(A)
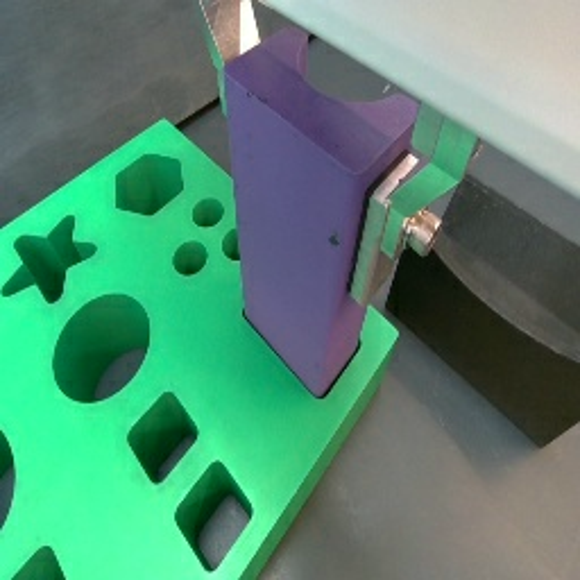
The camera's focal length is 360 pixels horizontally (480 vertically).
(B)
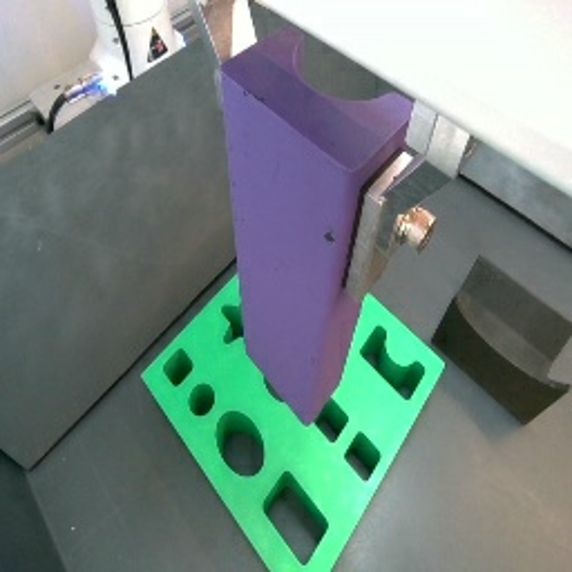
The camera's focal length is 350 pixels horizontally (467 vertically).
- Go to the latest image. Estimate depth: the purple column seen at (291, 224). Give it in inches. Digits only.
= 5.4
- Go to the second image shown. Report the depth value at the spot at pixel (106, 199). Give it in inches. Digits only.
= 14.9
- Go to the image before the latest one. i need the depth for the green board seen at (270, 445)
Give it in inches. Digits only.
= 6.8
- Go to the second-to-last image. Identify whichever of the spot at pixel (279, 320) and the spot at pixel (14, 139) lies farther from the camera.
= spot at pixel (14, 139)
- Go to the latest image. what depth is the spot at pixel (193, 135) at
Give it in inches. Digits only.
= 17.6
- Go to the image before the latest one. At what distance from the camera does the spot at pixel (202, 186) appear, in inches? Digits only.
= 10.1
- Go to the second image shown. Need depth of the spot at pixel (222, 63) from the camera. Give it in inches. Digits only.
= 5.4
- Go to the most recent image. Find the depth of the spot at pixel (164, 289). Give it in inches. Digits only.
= 17.1
